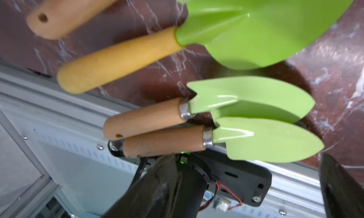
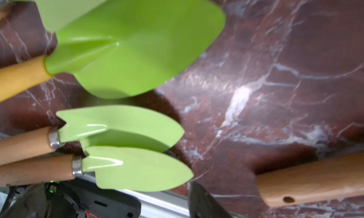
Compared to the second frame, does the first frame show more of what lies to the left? Yes
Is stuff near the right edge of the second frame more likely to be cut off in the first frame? Yes
